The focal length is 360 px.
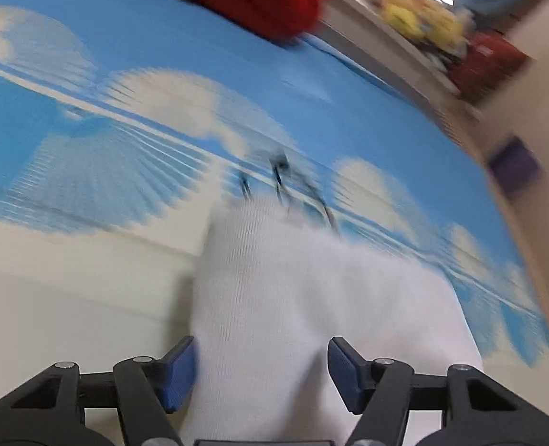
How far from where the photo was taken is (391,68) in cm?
120.4

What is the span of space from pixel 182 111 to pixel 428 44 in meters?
1.260

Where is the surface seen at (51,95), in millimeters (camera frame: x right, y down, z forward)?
(-211, -128, 276)

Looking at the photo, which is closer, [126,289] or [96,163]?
[126,289]

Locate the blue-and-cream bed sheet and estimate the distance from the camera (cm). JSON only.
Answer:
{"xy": [39, 141], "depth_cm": 24.4}

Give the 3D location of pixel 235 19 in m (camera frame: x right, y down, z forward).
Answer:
(-0.076, -0.411, 0.626)

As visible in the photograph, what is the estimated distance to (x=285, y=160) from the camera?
43.0 centimetres

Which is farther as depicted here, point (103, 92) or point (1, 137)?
point (103, 92)

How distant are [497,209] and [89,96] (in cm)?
113.3

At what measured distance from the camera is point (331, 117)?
0.593m

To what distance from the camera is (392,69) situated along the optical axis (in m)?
1.203

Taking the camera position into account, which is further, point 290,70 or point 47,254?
point 290,70

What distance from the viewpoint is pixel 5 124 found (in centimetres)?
23.1

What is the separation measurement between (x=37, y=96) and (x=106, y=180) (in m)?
0.123

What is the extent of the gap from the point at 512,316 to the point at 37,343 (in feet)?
2.685

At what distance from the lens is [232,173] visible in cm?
36.1

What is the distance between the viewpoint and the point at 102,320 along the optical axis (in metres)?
0.204

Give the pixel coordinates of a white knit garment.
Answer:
(301, 303)

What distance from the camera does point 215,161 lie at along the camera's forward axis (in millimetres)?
356
